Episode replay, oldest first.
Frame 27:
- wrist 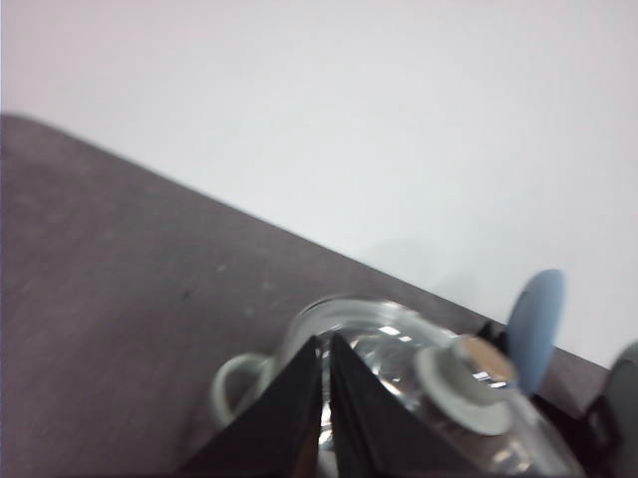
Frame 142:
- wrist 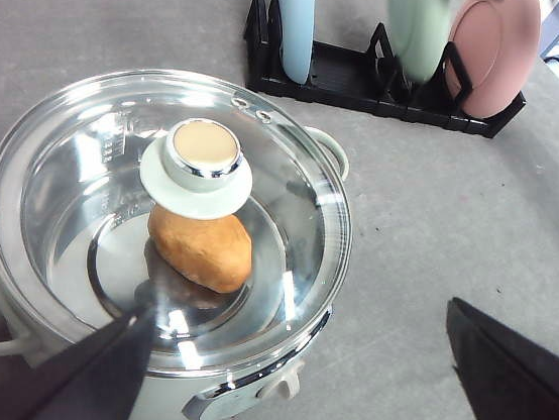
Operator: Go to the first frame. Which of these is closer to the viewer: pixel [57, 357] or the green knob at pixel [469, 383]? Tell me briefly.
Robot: The green knob at pixel [469, 383], by the look of it.
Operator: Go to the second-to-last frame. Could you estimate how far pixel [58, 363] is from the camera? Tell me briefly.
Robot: The camera is 370 mm from pixel [58, 363].
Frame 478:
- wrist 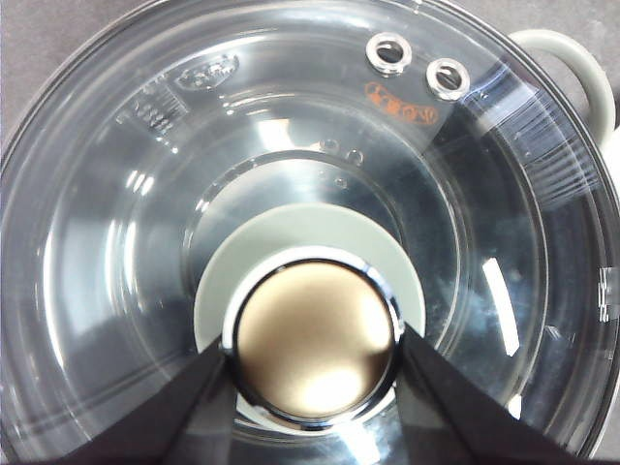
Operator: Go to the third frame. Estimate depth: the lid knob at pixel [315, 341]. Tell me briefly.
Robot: Depth: 111 mm.
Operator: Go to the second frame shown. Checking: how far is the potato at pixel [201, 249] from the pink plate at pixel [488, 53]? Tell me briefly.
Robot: It comes to 504 mm.
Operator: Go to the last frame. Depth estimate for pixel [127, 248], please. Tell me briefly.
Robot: Maybe 233 mm.
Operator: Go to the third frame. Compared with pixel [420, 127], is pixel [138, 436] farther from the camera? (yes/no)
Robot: no
